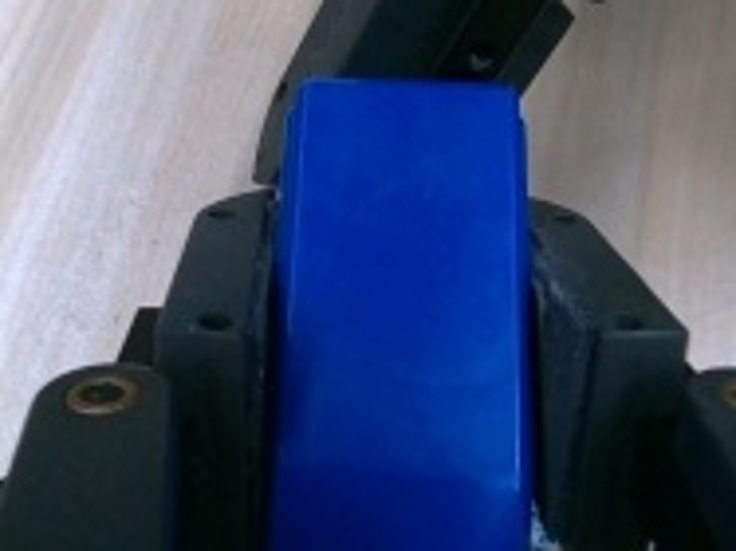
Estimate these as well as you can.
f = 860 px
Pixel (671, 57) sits 15.5 centimeters from the camera.
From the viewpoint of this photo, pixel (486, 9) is 9.3 centimeters away.
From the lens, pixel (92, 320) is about 13.7 centimeters away.
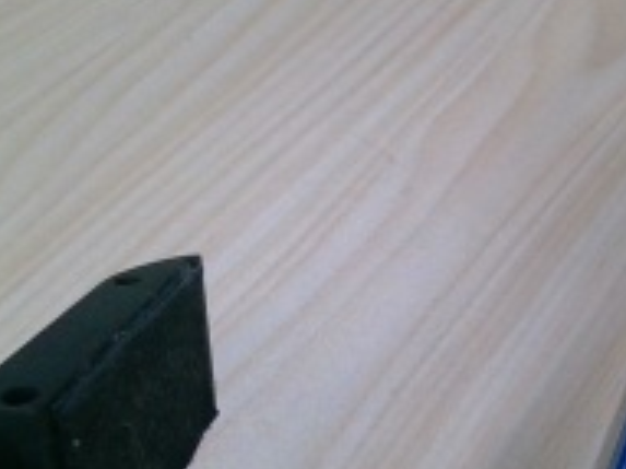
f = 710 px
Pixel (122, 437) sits 8.0 centimeters from the camera.
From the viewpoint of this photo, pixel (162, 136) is 23.3 centimeters away.
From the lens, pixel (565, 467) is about 15.5 centimeters away.
